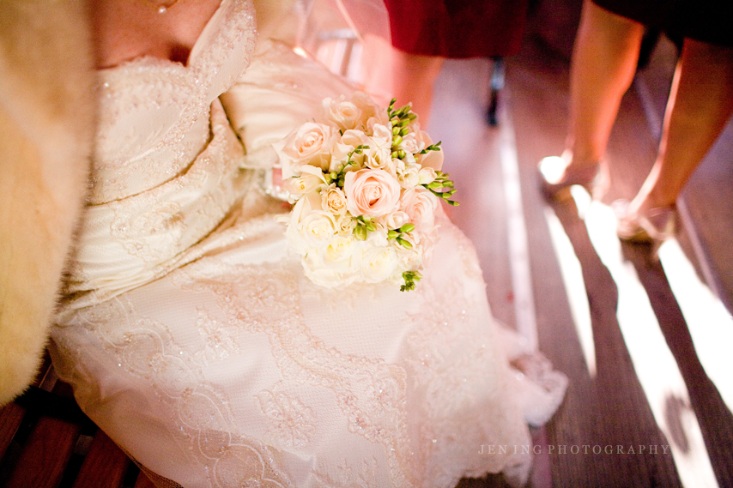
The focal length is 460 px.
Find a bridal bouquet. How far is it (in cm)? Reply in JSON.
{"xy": [363, 193], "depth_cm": 47.4}
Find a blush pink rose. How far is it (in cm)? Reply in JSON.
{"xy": [371, 192], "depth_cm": 47.1}
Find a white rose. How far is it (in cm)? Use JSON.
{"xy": [305, 148], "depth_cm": 50.1}
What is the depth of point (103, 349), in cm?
59.1
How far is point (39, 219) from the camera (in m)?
0.48
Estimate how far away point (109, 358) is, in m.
0.59
